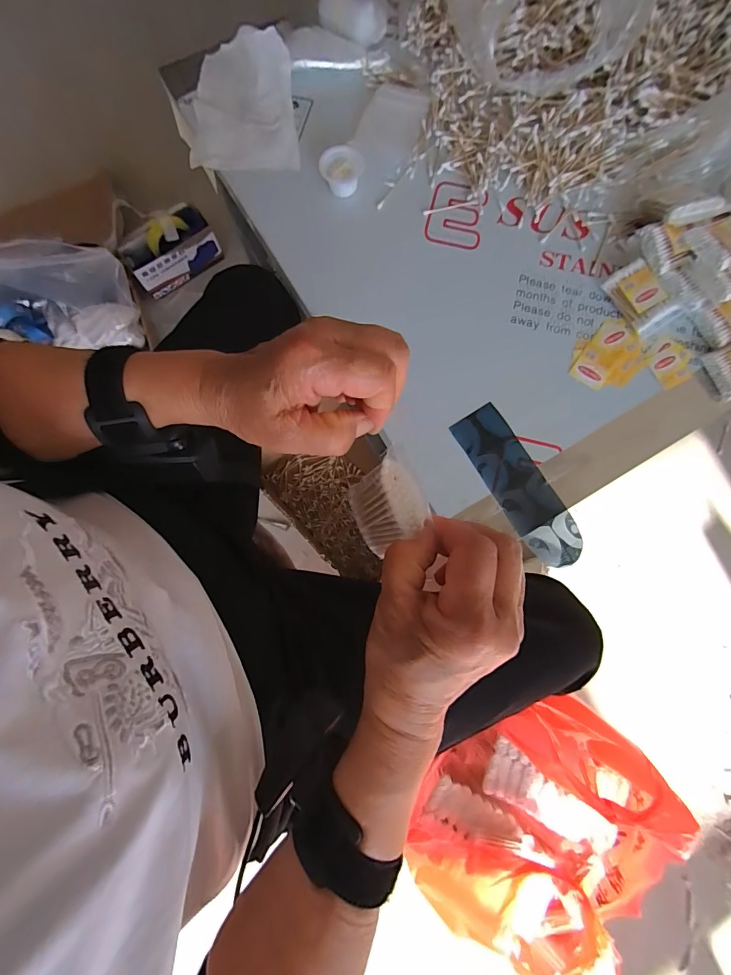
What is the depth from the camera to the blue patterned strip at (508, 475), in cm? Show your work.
Edge pixels: (469, 414), (571, 565)
Real size parallel to the image plane: about 20.3 cm
Size in the image = sqrt((571 - 469)^2 + (565 - 414)^2) = 182 px
Focal length: about 400 px
Distance from the camera = focal length * real size / size in the image = 400 * 20.3 / 182 = 44.6 cm
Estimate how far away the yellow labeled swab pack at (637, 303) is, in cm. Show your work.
Edge pixels: (619, 270), (666, 330)
Real size parallel to the image plane: about 9.0 cm
Size in the image = sqrt((666 - 619)^2 + (330 - 270)^2) = 76 px
Distance from the camera = focal length * real size / size in the image = 400 * 9.0 / 76 = 47.4 cm
